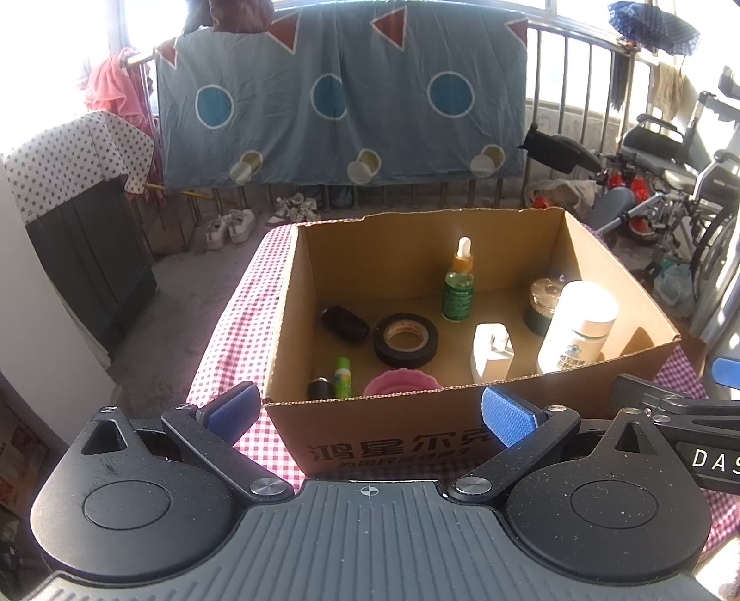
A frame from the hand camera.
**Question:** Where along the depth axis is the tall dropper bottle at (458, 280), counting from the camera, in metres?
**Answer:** The depth is 0.334 m.

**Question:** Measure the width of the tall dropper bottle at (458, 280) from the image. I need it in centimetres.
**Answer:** Best guess: 2.9 cm.

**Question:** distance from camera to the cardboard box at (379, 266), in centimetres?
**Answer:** It's 36.4 cm away.

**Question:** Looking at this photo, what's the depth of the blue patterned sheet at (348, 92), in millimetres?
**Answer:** Roughly 1241 mm from the viewpoint.

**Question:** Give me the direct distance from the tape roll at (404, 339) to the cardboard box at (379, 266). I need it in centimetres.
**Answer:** Estimated: 8.2 cm.

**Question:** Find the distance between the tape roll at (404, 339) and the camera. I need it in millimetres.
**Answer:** I'd say 344 mm.

